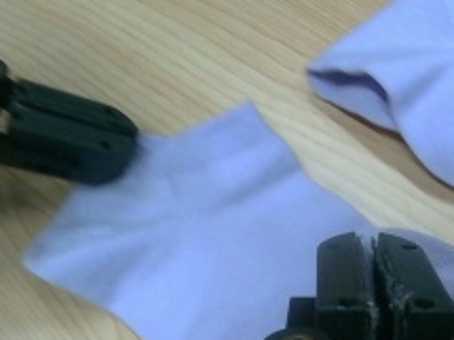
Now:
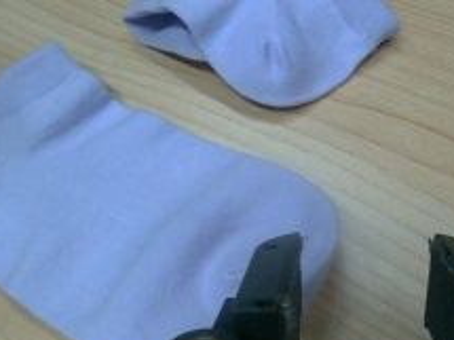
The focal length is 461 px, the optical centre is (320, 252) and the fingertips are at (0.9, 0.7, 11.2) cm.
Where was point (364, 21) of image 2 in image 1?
out of view
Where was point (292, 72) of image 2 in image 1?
out of view
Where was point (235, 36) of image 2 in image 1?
[435, 112]
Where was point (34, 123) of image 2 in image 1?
[218, 180]
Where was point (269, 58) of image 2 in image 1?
out of view
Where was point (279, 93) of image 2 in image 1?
out of view
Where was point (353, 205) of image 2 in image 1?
out of view
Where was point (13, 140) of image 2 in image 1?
[194, 195]
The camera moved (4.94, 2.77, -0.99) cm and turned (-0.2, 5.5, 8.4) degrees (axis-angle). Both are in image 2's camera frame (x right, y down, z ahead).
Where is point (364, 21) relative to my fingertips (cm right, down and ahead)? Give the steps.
Match in image 1: out of view, so can't triangulate
Depth ≈ 18.3 cm
Right of the camera = (x − centre x) × depth ÷ focal length = (364 − 320) × 18.3 ÷ 461 = 1.7 cm
Down from the camera = (y − centre y) × depth ÷ focal length = (21 − 252) × 18.3 ÷ 461 = -9.2 cm
From the fingertips = (right, down, depth) − fingertips = (1.7, -9.2, 18.3) − (0.9, 0.7, 11.2) = (0.8, -9.9, 7.1) cm
Would the fingertips close on that exact spot? no
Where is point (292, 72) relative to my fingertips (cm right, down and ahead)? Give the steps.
Match in image 1: out of view, so can't triangulate
Depth ≈ 17.2 cm
Right of the camera = (x − centre x) × depth ÷ focal length = (292 − 320) × 17.2 ÷ 461 = -1.0 cm
Down from the camera = (y − centre y) × depth ÷ focal length = (72 − 252) × 17.2 ÷ 461 = -6.7 cm
From the fingertips = (right, down, depth) − fingertips = (-1.0, -6.7, 17.2) − (0.9, 0.7, 11.2) = (-1.9, -7.4, 6.0) cm
Would the fingertips close on that exact spot? no
